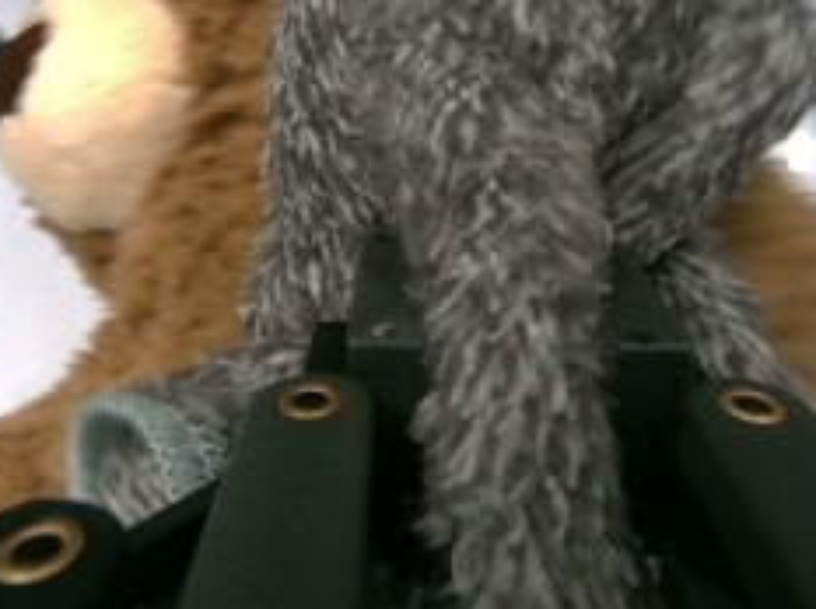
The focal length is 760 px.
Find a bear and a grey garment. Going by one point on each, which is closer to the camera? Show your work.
Bear: at (141, 120), depth ≈ 17.7 cm
Grey garment: at (544, 155), depth ≈ 8.1 cm
Comparison: 8.1 < 17.7
Closer: grey garment
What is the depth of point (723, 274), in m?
0.10
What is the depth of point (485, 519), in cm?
6.5
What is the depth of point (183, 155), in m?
0.18
